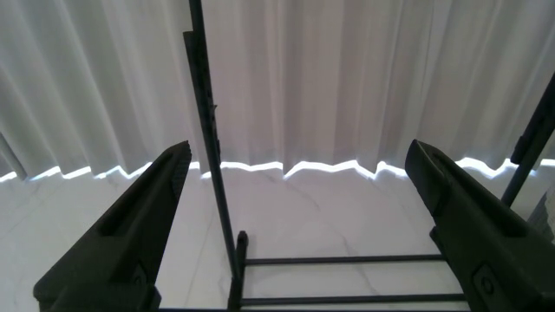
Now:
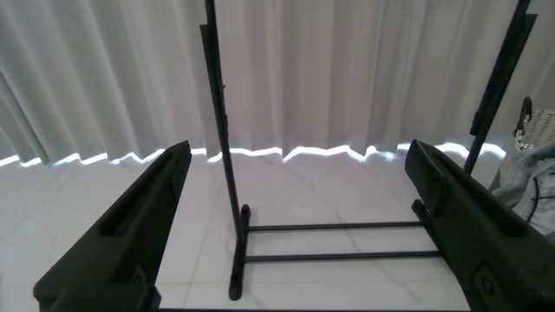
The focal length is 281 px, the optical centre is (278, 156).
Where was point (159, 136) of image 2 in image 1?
[147, 148]
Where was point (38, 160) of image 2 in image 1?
[14, 175]
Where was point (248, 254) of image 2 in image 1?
[245, 296]
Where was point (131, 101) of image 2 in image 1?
[116, 111]
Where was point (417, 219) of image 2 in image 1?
[438, 252]
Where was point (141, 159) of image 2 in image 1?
[128, 174]
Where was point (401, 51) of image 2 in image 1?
[418, 58]
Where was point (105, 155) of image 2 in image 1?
[88, 169]
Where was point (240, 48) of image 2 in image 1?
[237, 52]
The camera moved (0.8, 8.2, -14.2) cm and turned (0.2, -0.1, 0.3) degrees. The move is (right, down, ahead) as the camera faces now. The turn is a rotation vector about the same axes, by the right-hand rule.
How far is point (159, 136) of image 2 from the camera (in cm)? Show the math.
Same point in image 1: (147, 148)
Lens distortion: small
Without the rotation = (147, 148) rotated by (-0.2, 0.1, -0.3) degrees = (148, 150)
Parallax in y = 150 - 136 = 14 px
Pixels from centre = 150 - 156 = -6 px
Depth = (focal length × move down - pixels from centre × move ahead) / parallax = (281 × 8.2 - (-6) × (-14.2)) / 14 = (2304.2 - 85.2) / 14 = 2219 / 14 = 158.5 cm
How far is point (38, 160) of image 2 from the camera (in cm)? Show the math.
Same point in image 1: (14, 175)
Lens distortion: too large to triangulate
Depth ≈ 153.8 cm
